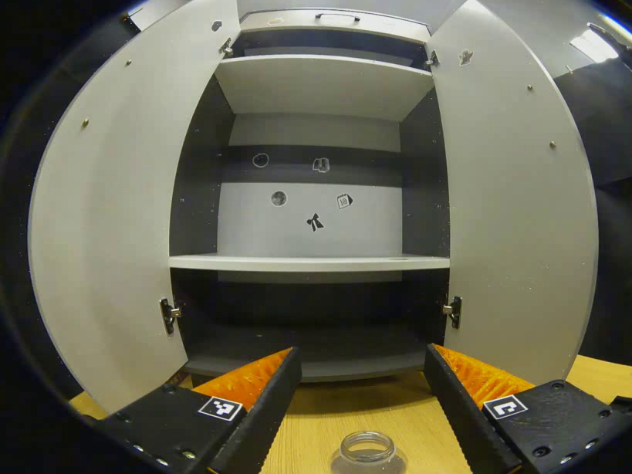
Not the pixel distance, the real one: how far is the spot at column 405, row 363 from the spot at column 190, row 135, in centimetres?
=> Close to 58 cm.
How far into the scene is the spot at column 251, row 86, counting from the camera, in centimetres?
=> Around 45 cm.
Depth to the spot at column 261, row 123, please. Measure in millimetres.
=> Approximately 587 mm.
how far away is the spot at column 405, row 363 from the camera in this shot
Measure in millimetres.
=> Somewhere near 336 mm.
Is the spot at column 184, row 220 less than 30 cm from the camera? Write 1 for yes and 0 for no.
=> 0
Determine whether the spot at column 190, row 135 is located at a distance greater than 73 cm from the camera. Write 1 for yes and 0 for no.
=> 0
